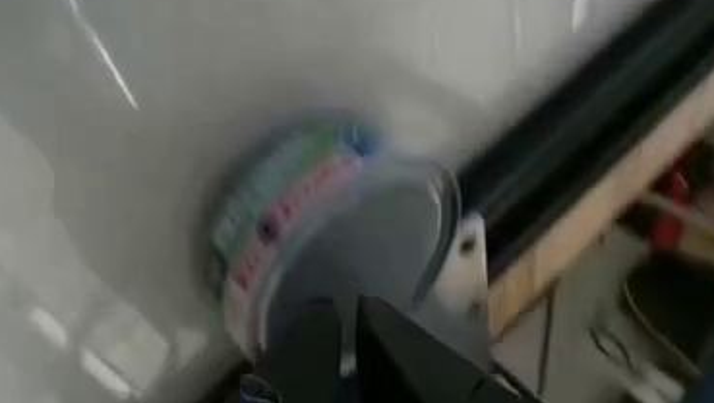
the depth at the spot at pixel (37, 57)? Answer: Roughly 12.9 cm from the viewpoint.
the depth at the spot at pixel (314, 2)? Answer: Roughly 17.4 cm from the viewpoint.
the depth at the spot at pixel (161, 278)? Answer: Roughly 18.5 cm from the viewpoint.
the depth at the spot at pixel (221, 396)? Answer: Roughly 23.4 cm from the viewpoint.
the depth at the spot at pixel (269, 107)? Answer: Roughly 18.2 cm from the viewpoint.
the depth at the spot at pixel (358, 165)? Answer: Roughly 18.1 cm from the viewpoint.
